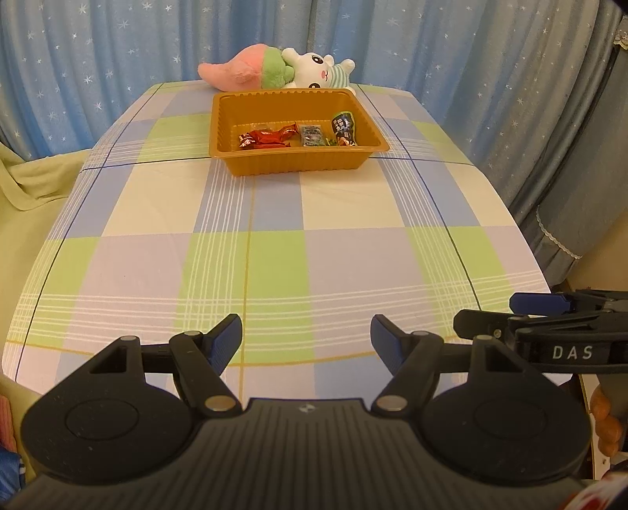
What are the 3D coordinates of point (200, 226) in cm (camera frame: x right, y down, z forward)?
(-14.5, -3.0, 37.8)

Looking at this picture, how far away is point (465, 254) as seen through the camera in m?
0.389

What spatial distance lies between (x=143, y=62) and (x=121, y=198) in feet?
2.065

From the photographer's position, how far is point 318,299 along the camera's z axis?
32.6 cm

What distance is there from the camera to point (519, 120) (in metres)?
0.967

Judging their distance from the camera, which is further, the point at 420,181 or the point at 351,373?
the point at 420,181

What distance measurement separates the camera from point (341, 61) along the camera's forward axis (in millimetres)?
807

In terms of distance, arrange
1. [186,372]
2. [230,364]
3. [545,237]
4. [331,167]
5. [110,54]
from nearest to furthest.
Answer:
[186,372], [230,364], [331,167], [110,54], [545,237]

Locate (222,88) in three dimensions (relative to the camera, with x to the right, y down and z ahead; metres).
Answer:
(-0.212, -0.402, 0.632)

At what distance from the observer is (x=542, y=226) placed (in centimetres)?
108.1

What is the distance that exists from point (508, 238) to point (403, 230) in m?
0.208

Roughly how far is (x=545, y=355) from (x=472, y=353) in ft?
0.273

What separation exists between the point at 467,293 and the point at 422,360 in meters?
0.321

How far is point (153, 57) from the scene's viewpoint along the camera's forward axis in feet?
2.230

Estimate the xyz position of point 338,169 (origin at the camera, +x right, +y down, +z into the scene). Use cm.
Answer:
(5.2, -13.4, 48.0)

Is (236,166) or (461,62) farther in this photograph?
(461,62)

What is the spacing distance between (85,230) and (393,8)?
939 millimetres

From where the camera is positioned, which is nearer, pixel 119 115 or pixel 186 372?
pixel 186 372

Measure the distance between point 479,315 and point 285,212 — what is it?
0.967 ft

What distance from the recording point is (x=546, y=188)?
1062 mm

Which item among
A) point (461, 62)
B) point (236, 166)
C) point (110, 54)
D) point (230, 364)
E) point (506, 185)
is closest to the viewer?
point (230, 364)

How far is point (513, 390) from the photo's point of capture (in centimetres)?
5.5

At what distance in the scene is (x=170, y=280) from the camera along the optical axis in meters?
0.322
